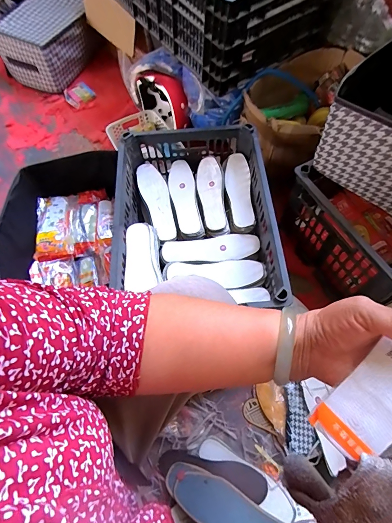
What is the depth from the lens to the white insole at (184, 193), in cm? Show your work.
Edge pixels: (177, 160), (191, 237)
True size across the view ≈ 20.7 cm
Size in the image = √((191 - 177)² + (237 - 160)²) = 78 px
Focal length ≈ 310 px
Distance from the camera = focal length · true size / size in the image = 310 · 20.7 / 78 = 82.3 cm
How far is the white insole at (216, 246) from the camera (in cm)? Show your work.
Edge pixels: (161, 255), (260, 244)
True size across the view ≈ 24.2 cm
Size in the image = √((260 - 161)² + (255 - 244)²) = 100 px
Distance from the camera = focal length · true size / size in the image = 310 · 24.2 / 100 = 75.0 cm
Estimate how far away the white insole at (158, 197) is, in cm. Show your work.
Edge pixels: (143, 163), (172, 240)
True size across the view ≈ 21.5 cm
Size in the image = √((172 - 143)² + (240 - 163)²) = 82 px
Distance from the camera = focal length · true size / size in the image = 310 · 21.5 / 82 = 81.3 cm
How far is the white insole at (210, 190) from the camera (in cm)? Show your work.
Edge pixels: (206, 156), (216, 235)
True size across the view ≈ 20.5 cm
Size in the image = √((216 - 206)² + (235 - 156)²) = 80 px
Distance from the camera = focal length · true size / size in the image = 310 · 20.5 / 80 = 79.4 cm
